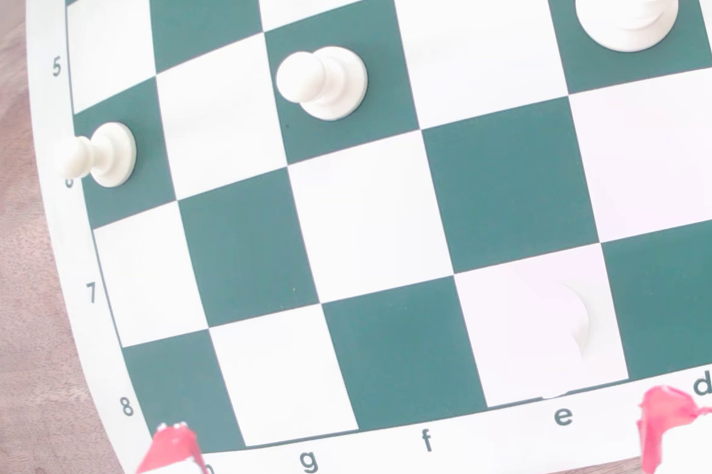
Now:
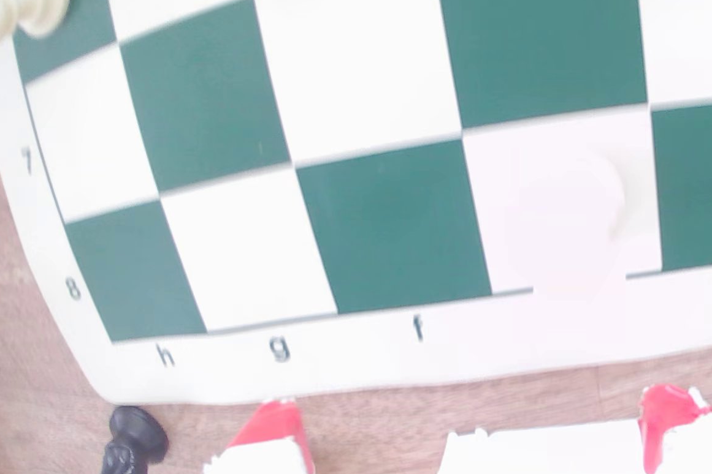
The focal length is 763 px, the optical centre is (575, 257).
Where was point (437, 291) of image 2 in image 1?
[441, 407]
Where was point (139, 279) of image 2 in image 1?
[190, 401]
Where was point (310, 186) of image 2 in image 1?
[334, 319]
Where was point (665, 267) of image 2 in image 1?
[632, 377]
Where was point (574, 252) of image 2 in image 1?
[552, 368]
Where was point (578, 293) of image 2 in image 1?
[559, 405]
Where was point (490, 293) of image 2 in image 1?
[486, 408]
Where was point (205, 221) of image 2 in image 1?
[247, 350]
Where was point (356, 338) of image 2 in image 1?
[374, 451]
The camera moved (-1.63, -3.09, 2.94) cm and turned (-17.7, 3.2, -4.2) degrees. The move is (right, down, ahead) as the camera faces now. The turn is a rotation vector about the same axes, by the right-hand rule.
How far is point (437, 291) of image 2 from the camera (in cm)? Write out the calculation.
Same point in image 1: (441, 407)
Lens distortion: small
Without the rotation = (441, 407) rotated by (17.7, -3.2, 4.2) degrees = (396, 158)
Parallax in y = 158 − 291 = -133 px
Pixels from centre = 158 − 257 = -99 px
Depth = (focal length × move down − pixels from centre × move ahead) ÷ parallax = (763 × (-3.09) − (-99) × 2.94) ÷ (-133) = (-2357.67 − (-291.06)) ÷ (-133) = -2066.61 ÷ (-133) = 15.5 cm
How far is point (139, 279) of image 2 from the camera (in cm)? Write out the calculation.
Same point in image 1: (190, 401)
Lens distortion: too large to triangulate
Depth ≈ 15.8 cm
